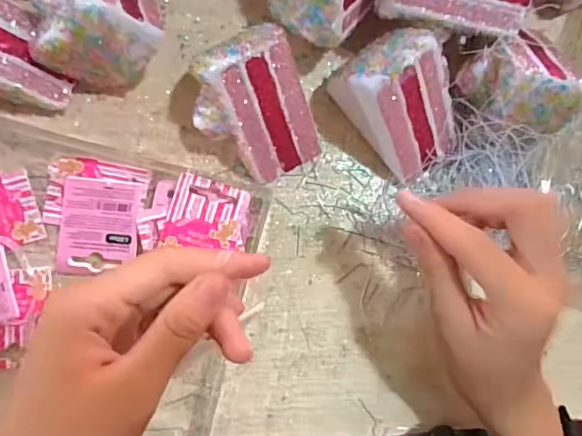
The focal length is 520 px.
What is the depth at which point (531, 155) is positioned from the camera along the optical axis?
0.332 m

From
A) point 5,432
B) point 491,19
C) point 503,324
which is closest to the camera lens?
point 5,432

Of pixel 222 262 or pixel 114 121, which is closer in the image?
pixel 222 262

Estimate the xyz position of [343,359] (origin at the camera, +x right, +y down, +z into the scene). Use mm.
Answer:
(35, 93, 340)

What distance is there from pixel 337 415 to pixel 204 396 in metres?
0.087

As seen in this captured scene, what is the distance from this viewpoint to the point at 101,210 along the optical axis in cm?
31.3

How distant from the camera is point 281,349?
33.6 centimetres

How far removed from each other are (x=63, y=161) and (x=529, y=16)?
33.1 centimetres

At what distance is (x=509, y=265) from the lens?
0.247 metres

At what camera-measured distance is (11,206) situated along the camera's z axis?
1.026 ft

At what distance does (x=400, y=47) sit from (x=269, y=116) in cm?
8.4

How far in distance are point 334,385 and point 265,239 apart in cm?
10.6

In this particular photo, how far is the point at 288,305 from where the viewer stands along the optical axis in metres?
0.338

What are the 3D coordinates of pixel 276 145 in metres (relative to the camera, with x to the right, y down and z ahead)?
(-0.009, -0.045, 0.321)

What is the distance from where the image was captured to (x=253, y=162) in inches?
12.64

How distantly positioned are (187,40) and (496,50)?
19.5cm

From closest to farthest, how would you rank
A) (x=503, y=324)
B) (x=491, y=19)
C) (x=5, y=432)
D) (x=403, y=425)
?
(x=5, y=432), (x=503, y=324), (x=491, y=19), (x=403, y=425)

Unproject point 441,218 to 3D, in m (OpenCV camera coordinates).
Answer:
(0.074, 0.000, 0.255)

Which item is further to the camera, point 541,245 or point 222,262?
point 541,245

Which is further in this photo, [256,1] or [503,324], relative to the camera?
[256,1]

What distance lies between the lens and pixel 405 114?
303 mm

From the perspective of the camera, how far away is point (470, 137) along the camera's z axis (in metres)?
0.330

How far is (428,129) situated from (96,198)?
0.684 ft
